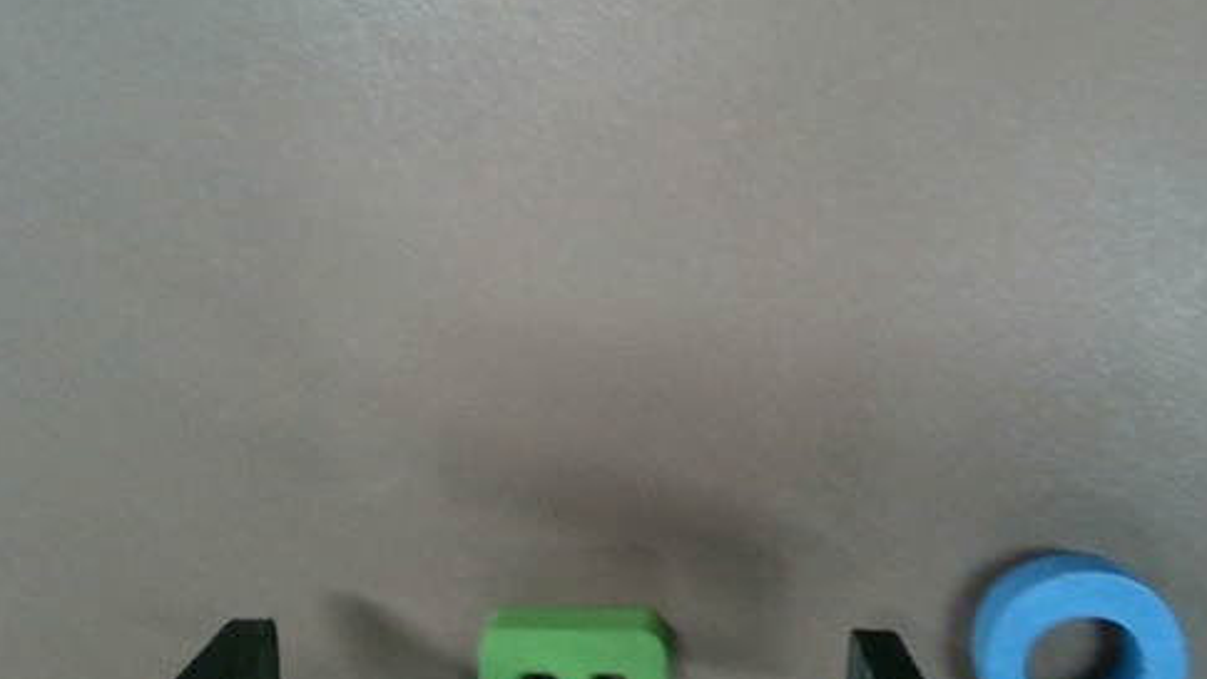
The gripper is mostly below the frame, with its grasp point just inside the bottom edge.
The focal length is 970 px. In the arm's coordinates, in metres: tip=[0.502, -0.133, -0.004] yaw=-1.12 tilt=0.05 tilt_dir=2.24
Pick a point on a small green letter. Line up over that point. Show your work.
Small green letter: pixel (571, 677)
Going straight down, the gripper lands at: (564, 673)
Gap right in the image ≈ 0.001 m
Gap up in the image ≈ 0.002 m
Image right, in the arm's axes = (cos(yaw), sin(yaw)) = (cos(-1.12), sin(-1.12)) = (0.436, -0.900)
Image up, in the arm's axes = (-sin(yaw), cos(yaw)) = (0.900, 0.436)
Move = gap right * image right + gap up * image up = 0.001 * (0.436, -0.900) + 0.002 * (0.900, 0.436) = (0.002, 0.000) m
Target = tip + move = (0.502, -0.133) + (0.002, 0.000) = (0.504, -0.133) m
Length of the move = sqrt(0.002^2 + 0.000^2) = 0.002 m
Lined up before moving (within 0.02 m)? 0.002 < 0.02, so yes
